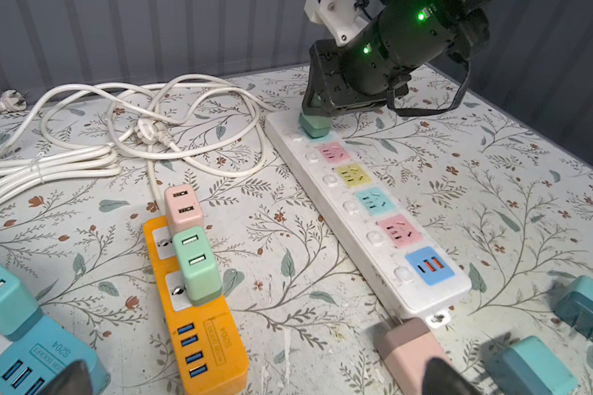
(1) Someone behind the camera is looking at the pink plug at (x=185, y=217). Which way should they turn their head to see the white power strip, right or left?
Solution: right
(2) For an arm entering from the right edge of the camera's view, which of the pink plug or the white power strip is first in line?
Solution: the white power strip
